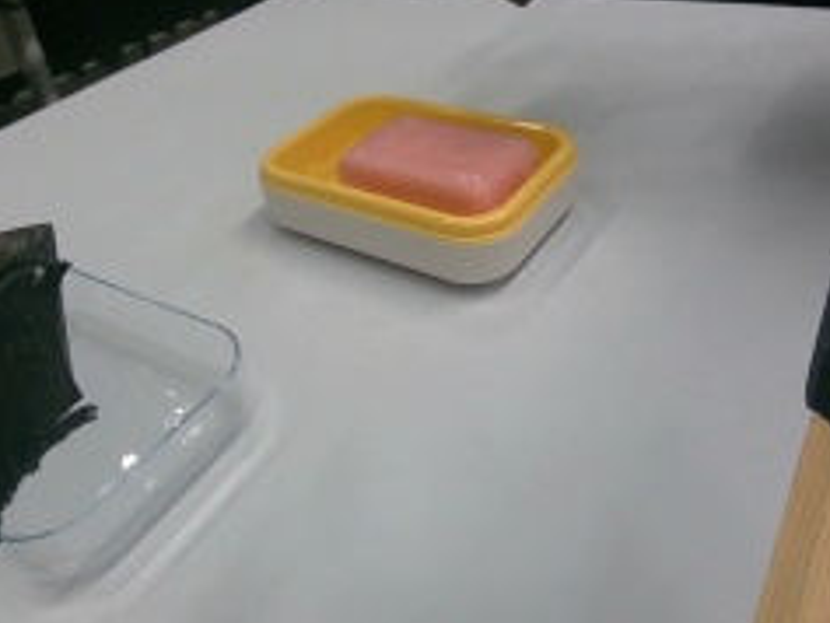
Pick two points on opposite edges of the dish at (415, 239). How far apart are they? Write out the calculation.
Physical size ≈ 13.6 cm
Edges: (265, 159), (561, 215)
Size in the image = √((561 − 265)² + (215 − 159)²) = 301 px
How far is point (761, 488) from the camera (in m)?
0.221
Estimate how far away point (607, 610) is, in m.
0.196
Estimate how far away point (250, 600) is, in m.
0.211
